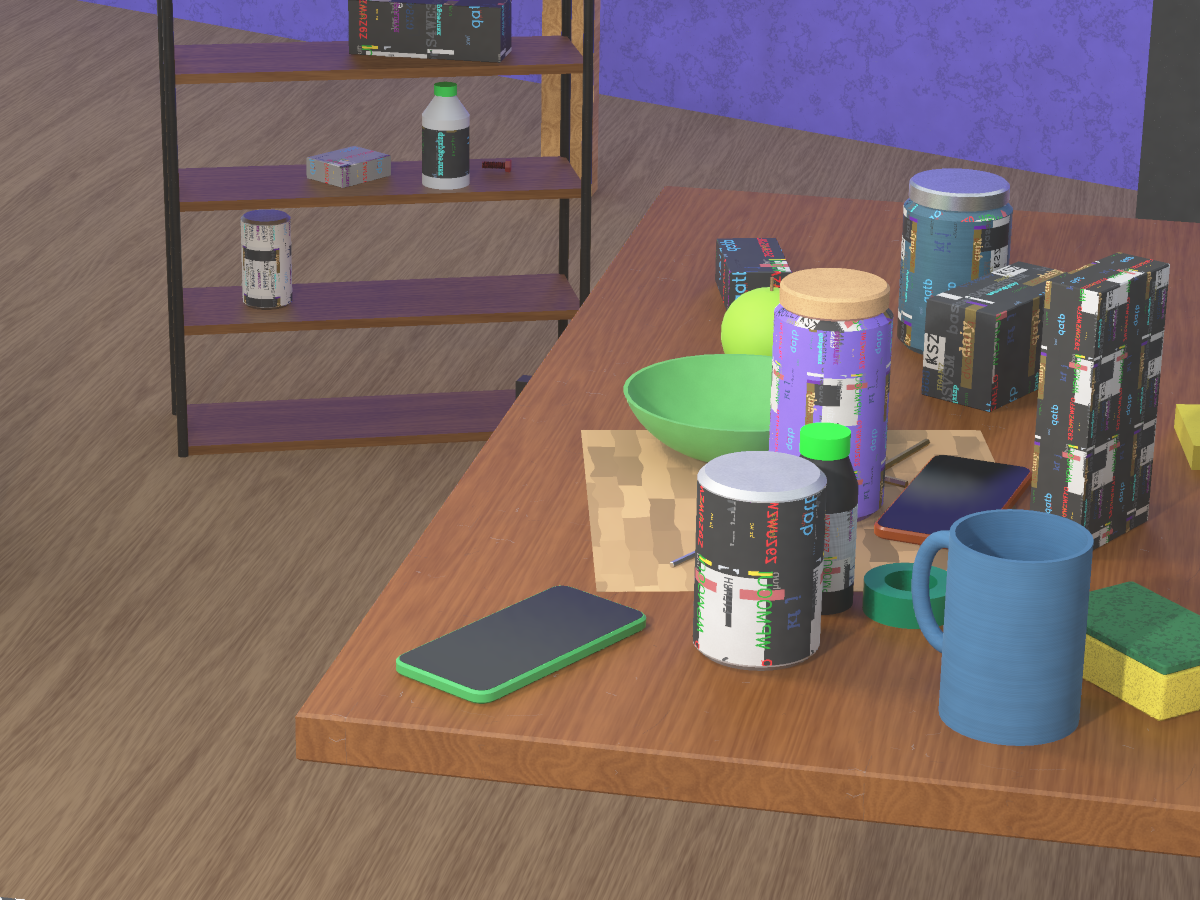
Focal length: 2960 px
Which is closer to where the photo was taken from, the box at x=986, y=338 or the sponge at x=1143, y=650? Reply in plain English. Between the box at x=986, y=338 and the sponge at x=1143, y=650, the one closer to the camera is the sponge.
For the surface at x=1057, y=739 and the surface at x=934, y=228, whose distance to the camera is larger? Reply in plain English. Checking the surface at x=1057, y=739 against the surface at x=934, y=228, the farther from the camera turns out to be the surface at x=934, y=228.
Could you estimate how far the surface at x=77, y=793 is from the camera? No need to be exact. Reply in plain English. The surface at x=77, y=793 has a depth from the camera of 3.0 meters.
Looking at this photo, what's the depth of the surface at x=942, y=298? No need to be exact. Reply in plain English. Relative to the camera, the surface at x=942, y=298 sits at a depth of 2.1 meters.
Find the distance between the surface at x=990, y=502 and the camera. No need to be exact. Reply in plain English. Looking through the camera, the surface at x=990, y=502 is about 1.9 meters away.
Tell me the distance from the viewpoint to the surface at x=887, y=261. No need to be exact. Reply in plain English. In camera coordinates, the surface at x=887, y=261 has a depth of 2.5 meters.
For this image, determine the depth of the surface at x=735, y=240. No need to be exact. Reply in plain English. The depth at the surface at x=735, y=240 is 2.4 meters.
